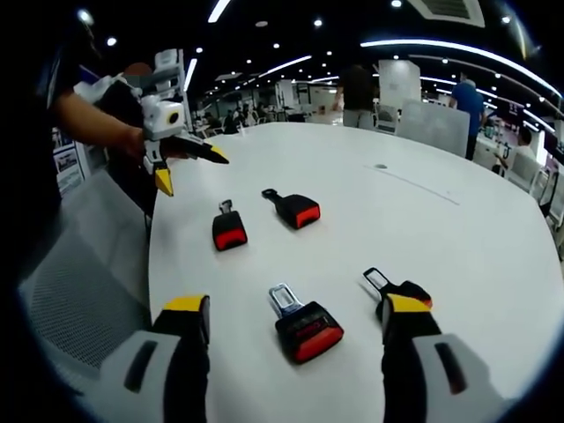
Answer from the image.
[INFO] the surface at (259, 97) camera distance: 5.4 m
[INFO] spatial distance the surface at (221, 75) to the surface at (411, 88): 5.6 m
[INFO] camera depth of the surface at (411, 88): 3.1 m
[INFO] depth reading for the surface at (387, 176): 0.4 m
